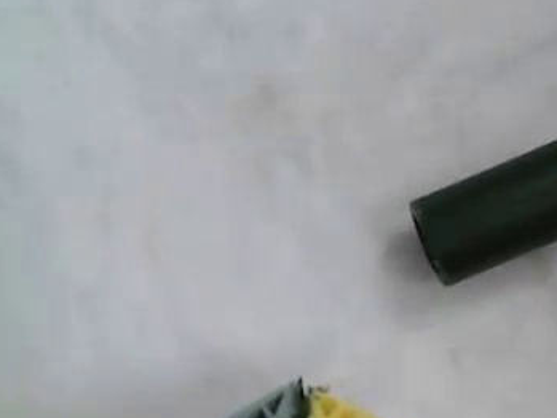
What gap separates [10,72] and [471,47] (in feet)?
0.342

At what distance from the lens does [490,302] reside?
13.9cm

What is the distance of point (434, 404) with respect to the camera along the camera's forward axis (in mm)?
136

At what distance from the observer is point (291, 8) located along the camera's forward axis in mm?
166

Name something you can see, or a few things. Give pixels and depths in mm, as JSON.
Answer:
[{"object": "black sleeve", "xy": [513, 208], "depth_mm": 130}]

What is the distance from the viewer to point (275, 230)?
152 millimetres

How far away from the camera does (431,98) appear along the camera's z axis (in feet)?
0.505

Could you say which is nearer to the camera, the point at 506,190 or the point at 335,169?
the point at 506,190

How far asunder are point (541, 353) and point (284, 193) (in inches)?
2.44

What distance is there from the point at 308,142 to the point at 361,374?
2.00 inches

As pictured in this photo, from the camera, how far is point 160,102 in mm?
166

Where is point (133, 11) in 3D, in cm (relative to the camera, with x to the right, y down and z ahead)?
(-3.3, -4.4, 17.4)

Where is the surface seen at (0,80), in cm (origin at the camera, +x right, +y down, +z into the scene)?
(-6.3, -2.9, 17.6)

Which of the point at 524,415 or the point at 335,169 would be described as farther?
the point at 335,169

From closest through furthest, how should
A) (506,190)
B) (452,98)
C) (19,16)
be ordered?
(506,190), (452,98), (19,16)

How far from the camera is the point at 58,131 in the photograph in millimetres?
169

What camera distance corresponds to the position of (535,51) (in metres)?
0.153

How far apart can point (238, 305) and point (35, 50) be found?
77 millimetres
